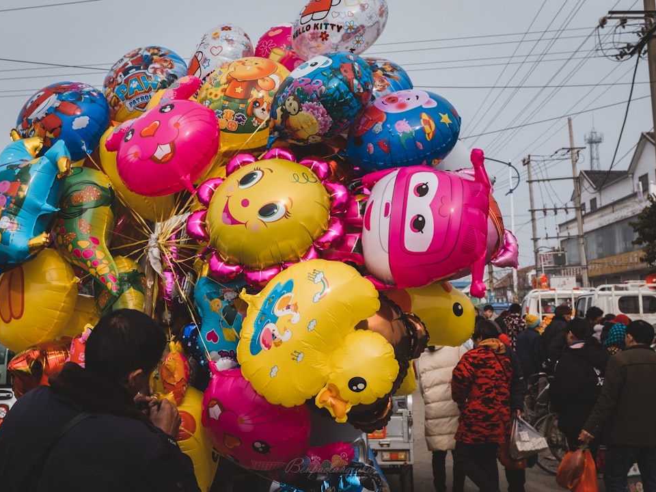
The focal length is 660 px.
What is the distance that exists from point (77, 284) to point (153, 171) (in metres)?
0.91

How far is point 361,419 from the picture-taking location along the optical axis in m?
3.08

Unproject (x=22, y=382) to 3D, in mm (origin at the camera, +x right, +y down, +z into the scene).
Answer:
(-1749, 780, 3795)

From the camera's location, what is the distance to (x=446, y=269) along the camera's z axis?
3091 mm

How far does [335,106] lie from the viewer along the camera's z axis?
340cm

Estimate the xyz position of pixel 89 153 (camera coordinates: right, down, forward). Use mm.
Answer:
(-1515, -589, 4218)

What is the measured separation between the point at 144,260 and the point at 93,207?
0.44m

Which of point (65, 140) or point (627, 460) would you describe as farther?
point (627, 460)

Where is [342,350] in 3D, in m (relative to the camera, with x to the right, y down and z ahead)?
(0.06, 0.46, 2.93)

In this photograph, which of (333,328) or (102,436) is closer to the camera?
(102,436)

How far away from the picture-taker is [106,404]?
6.57ft

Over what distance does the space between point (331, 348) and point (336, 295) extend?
241 millimetres

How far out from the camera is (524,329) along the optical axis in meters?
10.5

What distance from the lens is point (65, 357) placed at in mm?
3816

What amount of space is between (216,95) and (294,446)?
2.04 meters

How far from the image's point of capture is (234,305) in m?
3.58

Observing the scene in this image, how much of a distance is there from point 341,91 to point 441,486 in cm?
456

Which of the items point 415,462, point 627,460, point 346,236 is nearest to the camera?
point 346,236

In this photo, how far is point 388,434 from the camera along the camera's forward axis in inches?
247

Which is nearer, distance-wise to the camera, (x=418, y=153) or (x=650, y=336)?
(x=418, y=153)

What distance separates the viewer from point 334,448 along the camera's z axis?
133 inches

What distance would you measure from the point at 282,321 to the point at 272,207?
63 centimetres

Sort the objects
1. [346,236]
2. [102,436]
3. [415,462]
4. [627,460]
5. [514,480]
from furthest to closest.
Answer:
[415,462] > [514,480] > [627,460] > [346,236] > [102,436]
